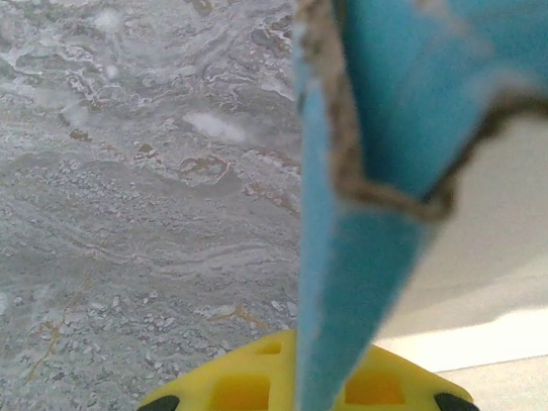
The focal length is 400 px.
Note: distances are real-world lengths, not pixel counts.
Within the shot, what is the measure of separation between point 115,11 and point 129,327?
195 mm

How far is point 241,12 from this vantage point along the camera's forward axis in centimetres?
24.2

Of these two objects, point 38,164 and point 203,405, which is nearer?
point 203,405

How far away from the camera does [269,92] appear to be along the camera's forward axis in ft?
0.674

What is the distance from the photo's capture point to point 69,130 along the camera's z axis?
195mm

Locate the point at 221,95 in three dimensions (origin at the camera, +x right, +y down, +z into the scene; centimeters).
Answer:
(-2.6, -5.7, 20.5)

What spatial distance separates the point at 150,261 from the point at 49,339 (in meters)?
0.043

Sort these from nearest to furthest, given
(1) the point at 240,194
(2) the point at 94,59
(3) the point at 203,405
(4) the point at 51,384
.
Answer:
(3) the point at 203,405 → (4) the point at 51,384 → (1) the point at 240,194 → (2) the point at 94,59

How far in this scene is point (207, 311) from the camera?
147 millimetres

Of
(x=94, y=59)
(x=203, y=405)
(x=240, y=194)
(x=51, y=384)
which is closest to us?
(x=203, y=405)

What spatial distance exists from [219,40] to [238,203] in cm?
11.0

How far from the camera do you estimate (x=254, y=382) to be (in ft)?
0.234

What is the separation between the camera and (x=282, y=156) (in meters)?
0.184

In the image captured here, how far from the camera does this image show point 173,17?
0.240 metres

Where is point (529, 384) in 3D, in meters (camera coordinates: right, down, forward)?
(0.061, 0.043, 0.091)

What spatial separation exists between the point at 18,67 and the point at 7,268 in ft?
0.398

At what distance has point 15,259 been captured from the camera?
161 millimetres

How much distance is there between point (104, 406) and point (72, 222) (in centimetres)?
7.5

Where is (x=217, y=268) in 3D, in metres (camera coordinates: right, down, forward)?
(-0.022, 0.024, 0.156)

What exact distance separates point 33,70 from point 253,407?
22.2 cm

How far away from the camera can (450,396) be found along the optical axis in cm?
6.1

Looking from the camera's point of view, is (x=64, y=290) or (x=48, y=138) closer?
(x=64, y=290)

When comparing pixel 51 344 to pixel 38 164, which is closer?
pixel 51 344
